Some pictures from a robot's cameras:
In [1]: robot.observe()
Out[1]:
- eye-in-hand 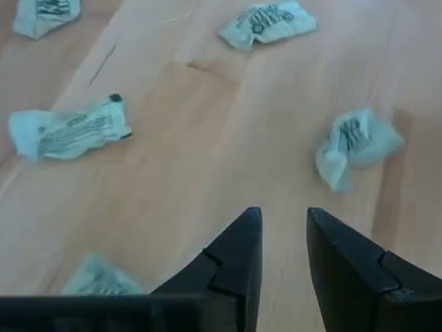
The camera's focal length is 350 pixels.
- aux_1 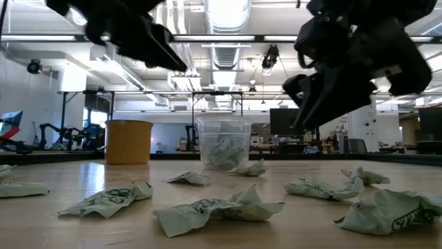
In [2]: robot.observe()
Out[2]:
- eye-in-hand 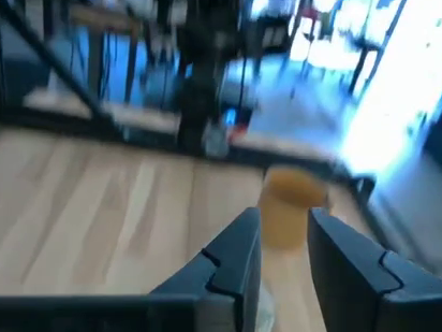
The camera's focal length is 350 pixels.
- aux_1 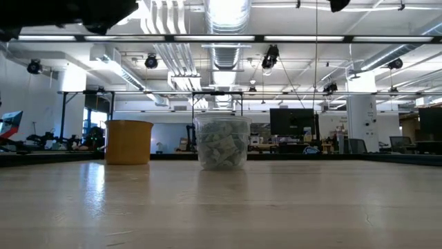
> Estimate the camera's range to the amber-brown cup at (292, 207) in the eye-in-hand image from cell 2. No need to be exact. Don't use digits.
Twenty inches
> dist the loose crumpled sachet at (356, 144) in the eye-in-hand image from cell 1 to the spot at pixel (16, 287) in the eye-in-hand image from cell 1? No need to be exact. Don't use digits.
Seven inches
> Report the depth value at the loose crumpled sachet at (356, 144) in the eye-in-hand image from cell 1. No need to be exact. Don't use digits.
Seven inches
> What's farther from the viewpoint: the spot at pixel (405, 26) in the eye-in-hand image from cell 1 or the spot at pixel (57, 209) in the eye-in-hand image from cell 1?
The spot at pixel (405, 26) in the eye-in-hand image from cell 1
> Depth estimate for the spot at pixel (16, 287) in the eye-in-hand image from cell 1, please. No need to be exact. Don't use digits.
Six inches
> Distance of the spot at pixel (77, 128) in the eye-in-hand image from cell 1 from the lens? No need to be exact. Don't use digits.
Seven inches
